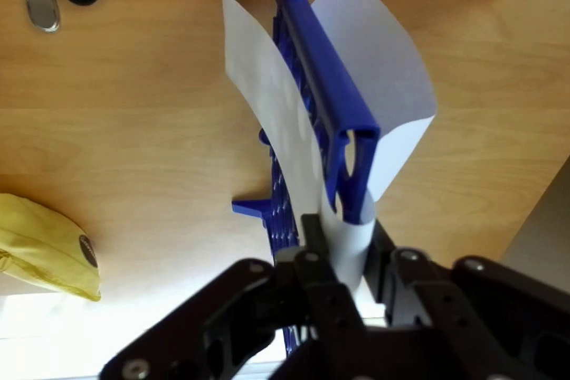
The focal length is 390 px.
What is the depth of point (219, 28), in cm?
33.9
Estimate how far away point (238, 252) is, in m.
0.558
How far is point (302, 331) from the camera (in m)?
0.114
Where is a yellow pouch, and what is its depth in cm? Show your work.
Location: (15, 235)
Endpoints: (9, 274), (39, 205)
Apparent size = √((39 - 9)² + (274 - 205)²) = 75 px
Real size ≈ 8.4 cm
Depth = focal length · real size / apparent size = 390 · 8.4 / 75 = 43.7 cm
